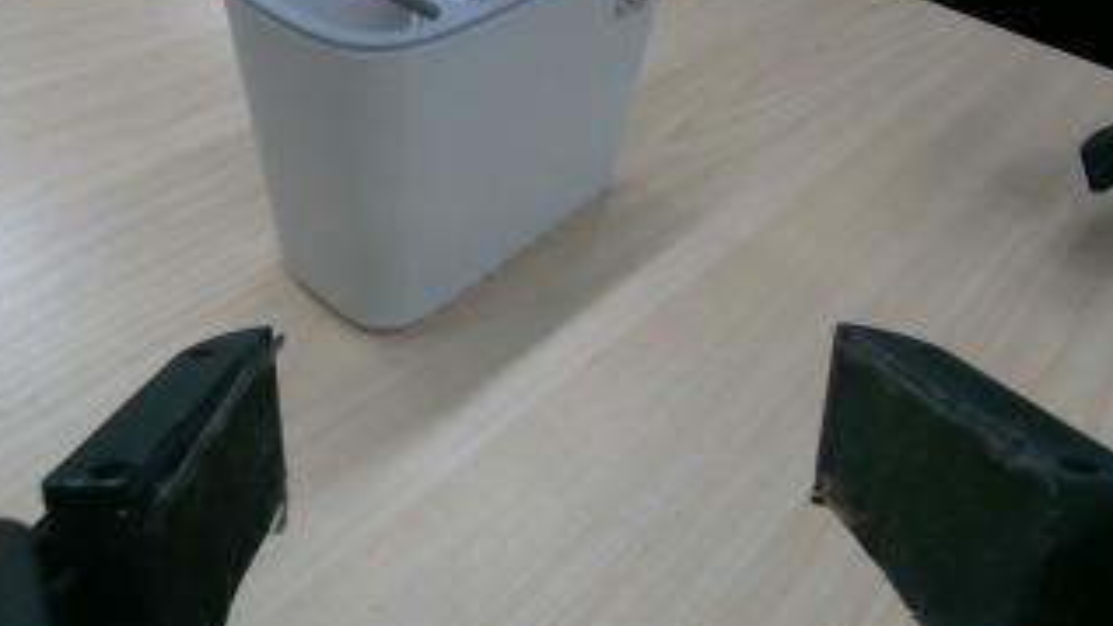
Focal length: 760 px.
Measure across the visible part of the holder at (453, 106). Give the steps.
Actual span: about 13.9 cm
Opposite edges: (259, 143), (642, 57)
Apparent span = sqrt((642 - 259)^2 + (143 - 57)^2) = 393 px
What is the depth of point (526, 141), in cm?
25.2
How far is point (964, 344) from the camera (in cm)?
28.7
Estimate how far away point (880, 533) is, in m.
0.087
